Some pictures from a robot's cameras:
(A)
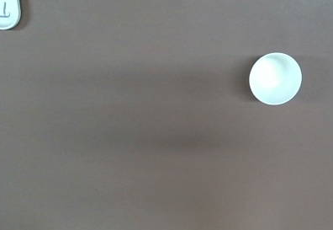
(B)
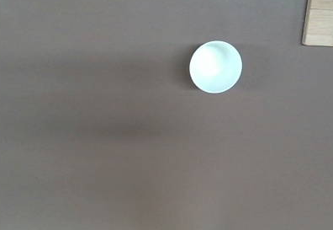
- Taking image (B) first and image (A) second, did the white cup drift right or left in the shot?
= right
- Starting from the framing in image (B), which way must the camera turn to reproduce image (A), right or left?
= left
